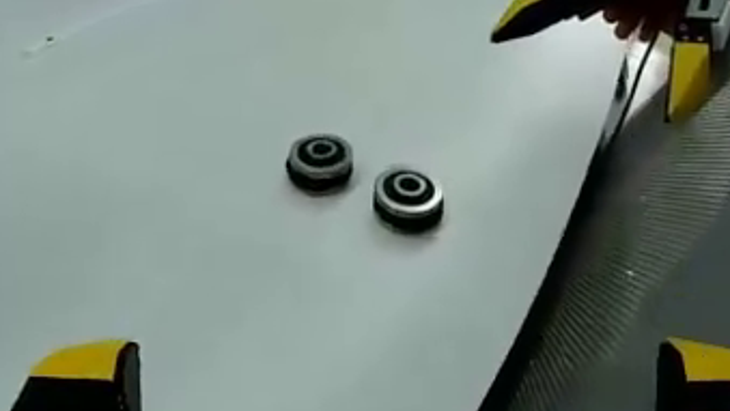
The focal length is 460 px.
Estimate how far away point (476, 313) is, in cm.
22.8
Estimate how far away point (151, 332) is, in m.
0.19
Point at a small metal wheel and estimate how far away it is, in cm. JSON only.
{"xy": [319, 160], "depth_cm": 28.3}
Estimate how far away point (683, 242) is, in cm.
20.5
